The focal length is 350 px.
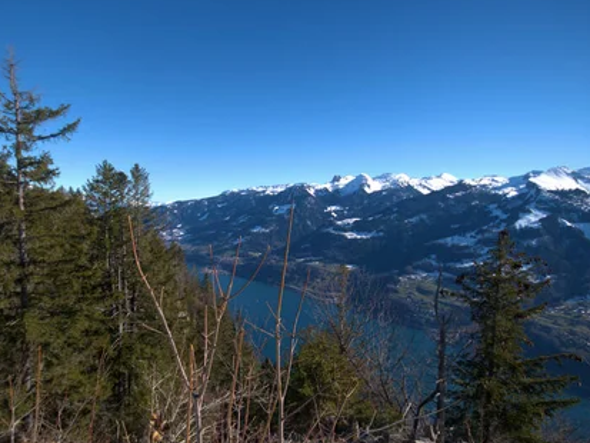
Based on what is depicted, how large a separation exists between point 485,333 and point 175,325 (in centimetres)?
1161

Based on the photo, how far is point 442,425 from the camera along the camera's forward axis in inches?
377

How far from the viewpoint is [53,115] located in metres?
9.76

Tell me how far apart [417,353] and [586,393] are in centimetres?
7989

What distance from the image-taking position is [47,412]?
990 cm

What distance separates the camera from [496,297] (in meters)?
13.8

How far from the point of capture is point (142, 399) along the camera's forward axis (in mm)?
12125

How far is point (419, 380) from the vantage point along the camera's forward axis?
39.5 feet

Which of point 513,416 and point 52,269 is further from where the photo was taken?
point 513,416

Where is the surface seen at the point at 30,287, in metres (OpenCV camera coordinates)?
(-8.29, 2.09, 10.00)

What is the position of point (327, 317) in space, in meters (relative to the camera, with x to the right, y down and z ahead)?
(1.12, 3.62, 13.20)

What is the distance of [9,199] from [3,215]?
0.48m

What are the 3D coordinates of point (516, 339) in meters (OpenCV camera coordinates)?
(8.04, 4.44, 14.09)

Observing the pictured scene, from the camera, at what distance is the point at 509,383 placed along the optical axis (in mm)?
13622

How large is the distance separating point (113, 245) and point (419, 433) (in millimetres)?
12753

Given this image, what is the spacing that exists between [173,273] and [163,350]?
3.73 metres

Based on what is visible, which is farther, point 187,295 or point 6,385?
point 187,295

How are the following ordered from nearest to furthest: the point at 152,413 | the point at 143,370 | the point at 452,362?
1. the point at 152,413
2. the point at 143,370
3. the point at 452,362

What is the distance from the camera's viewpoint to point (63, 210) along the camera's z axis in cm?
1026

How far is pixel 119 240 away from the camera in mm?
13092

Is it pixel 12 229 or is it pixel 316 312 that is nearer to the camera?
pixel 12 229

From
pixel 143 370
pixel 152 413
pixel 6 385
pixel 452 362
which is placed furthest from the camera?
pixel 452 362

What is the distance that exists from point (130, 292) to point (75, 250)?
10.5ft
